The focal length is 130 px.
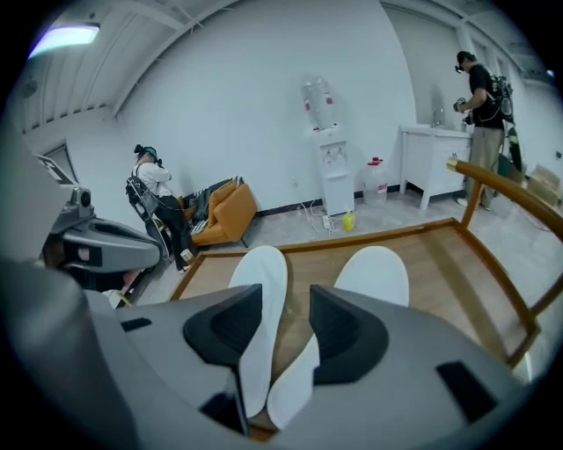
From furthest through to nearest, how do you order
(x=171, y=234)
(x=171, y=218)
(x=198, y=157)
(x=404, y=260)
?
1. (x=198, y=157)
2. (x=171, y=234)
3. (x=171, y=218)
4. (x=404, y=260)

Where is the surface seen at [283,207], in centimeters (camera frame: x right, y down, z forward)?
(-3.0, -18.4, 173.0)

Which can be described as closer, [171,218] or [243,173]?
[171,218]

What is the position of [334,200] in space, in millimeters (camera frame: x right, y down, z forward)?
(498, -214, 1293)

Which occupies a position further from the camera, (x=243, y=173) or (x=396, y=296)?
(x=243, y=173)

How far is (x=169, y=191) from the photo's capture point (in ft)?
3.526

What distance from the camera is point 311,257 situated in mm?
243

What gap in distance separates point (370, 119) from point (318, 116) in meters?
0.603

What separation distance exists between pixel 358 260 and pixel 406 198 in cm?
172.1

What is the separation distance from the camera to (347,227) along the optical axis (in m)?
1.151

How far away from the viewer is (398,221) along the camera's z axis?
1.038m

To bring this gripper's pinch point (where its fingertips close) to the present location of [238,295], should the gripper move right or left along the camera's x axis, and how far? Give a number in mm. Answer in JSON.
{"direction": "left", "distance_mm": 21}

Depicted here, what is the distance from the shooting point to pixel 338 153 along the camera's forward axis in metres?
1.040

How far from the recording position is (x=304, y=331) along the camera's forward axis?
145 mm

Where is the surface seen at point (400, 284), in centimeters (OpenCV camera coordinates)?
(16.4, 9.0, 14.3)

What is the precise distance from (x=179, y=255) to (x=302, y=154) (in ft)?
5.829

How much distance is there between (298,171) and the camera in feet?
4.725

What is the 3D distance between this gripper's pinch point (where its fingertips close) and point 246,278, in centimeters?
14.7

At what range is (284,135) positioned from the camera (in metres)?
1.224

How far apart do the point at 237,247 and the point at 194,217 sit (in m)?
0.626

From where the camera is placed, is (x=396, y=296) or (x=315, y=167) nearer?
(x=396, y=296)

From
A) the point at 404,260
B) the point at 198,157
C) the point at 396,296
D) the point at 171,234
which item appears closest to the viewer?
the point at 396,296

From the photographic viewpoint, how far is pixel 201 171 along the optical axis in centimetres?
153.0

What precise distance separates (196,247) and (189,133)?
1.442 m

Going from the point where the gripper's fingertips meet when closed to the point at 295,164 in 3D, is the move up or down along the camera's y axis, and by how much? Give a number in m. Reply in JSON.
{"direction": "up", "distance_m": 0.687}

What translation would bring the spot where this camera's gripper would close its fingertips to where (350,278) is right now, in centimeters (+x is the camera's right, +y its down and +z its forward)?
(10.6, 3.4, 7.5)

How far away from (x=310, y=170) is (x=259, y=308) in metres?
1.501
